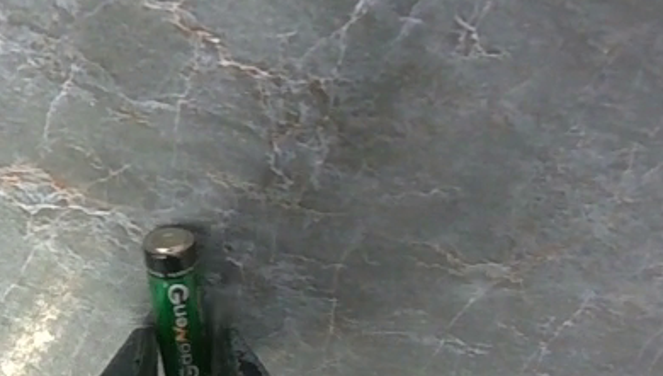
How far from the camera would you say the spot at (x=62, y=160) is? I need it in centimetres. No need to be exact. 12 cm
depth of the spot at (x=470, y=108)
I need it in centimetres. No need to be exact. 13 cm
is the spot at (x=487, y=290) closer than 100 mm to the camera no
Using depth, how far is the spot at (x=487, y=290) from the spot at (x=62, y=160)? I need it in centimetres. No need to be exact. 8 cm
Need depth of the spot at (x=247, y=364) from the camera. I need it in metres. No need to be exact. 0.12 m
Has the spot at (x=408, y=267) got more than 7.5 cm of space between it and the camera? yes
